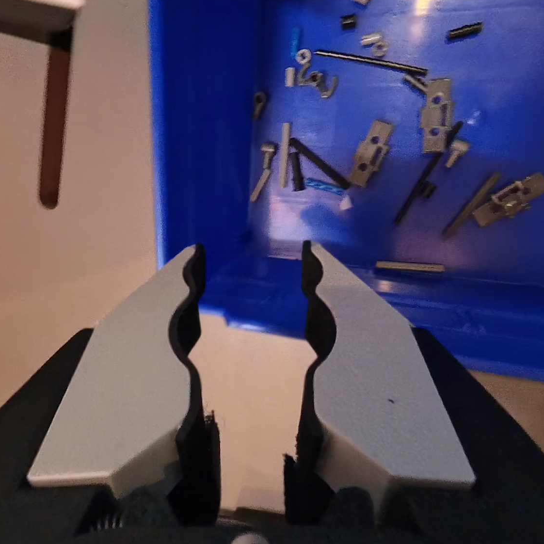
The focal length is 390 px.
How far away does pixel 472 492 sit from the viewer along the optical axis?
0.061 metres

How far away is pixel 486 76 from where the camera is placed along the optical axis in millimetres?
222

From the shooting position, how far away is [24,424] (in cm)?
6.7

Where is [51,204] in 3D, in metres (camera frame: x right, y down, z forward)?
(-0.180, -0.053, 0.309)

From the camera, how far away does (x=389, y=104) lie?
0.235 meters

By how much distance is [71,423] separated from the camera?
6.8cm

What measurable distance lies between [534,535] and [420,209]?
8.20 inches

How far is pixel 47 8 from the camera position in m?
0.092

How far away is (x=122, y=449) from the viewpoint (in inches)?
2.51

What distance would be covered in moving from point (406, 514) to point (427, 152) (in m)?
0.217

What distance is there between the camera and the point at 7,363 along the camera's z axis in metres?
0.367

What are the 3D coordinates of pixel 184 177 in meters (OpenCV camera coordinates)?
(-0.043, -0.044, 0.187)

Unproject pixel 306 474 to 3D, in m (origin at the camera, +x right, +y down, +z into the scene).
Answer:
(0.025, 0.154, 0.289)

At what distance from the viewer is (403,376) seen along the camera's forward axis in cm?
8.1
